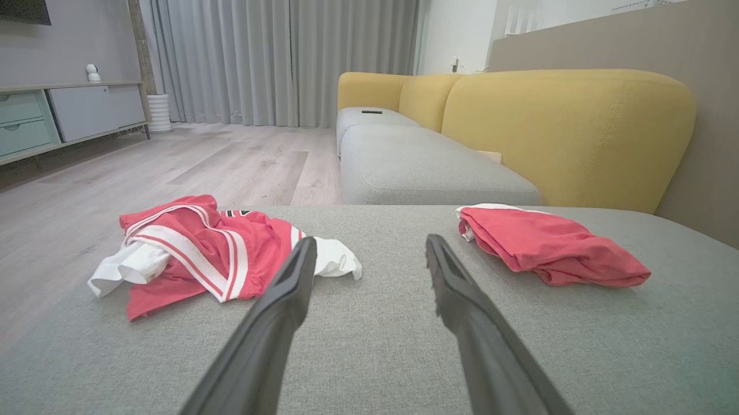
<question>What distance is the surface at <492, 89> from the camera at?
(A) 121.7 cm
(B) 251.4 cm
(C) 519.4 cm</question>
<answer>A</answer>
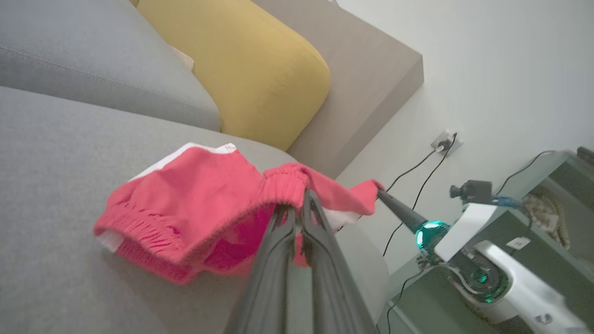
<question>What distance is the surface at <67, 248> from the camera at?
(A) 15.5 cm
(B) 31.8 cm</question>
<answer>A</answer>
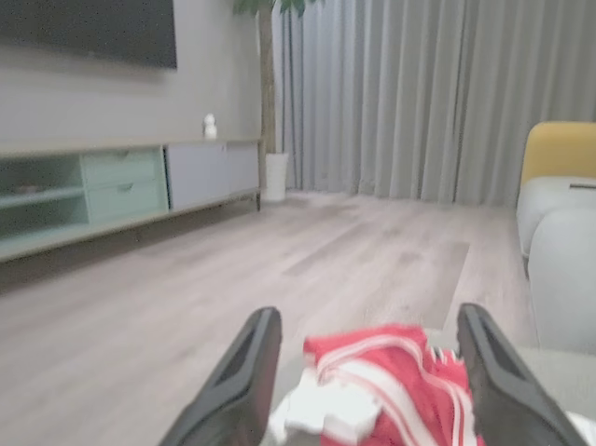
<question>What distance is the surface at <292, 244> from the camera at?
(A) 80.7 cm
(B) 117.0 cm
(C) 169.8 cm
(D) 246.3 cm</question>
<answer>D</answer>
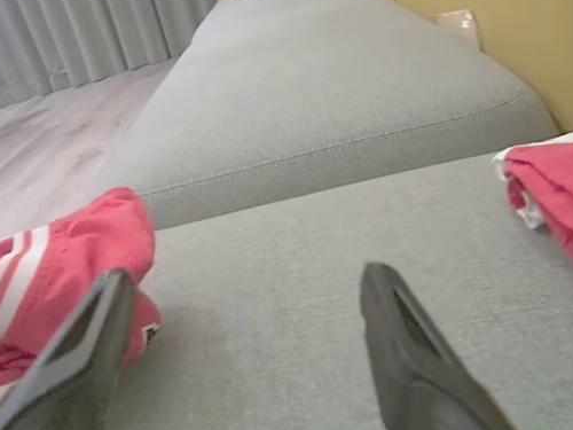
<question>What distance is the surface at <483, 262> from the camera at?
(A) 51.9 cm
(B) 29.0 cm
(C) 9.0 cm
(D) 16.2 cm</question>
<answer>B</answer>
